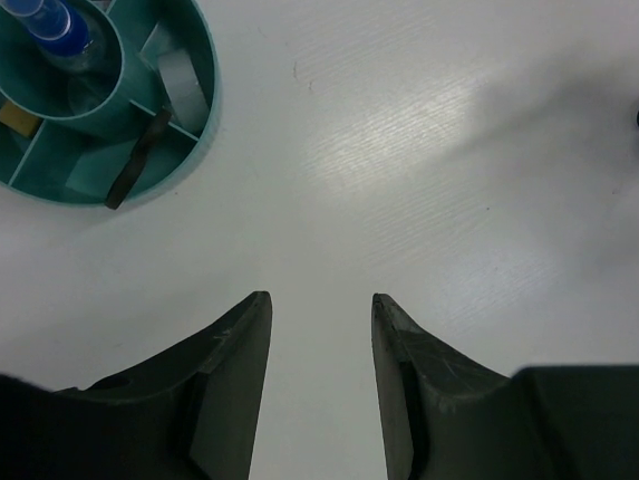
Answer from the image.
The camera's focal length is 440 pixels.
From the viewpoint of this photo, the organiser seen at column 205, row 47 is 25.5 centimeters away.
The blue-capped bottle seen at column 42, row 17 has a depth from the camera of 18.5 centimeters.
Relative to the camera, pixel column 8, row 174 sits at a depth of 25.4 centimeters.
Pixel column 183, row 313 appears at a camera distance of 35.3 centimeters.
